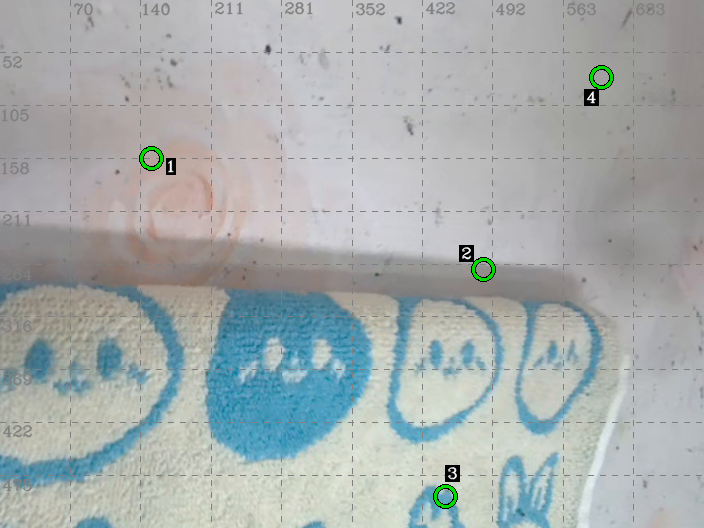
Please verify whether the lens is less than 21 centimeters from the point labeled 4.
No.
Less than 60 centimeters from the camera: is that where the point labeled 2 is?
Yes.
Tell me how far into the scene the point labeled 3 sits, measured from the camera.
22 centimeters.
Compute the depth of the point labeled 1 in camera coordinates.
15 centimeters.
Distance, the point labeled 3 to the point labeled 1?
14 centimeters.
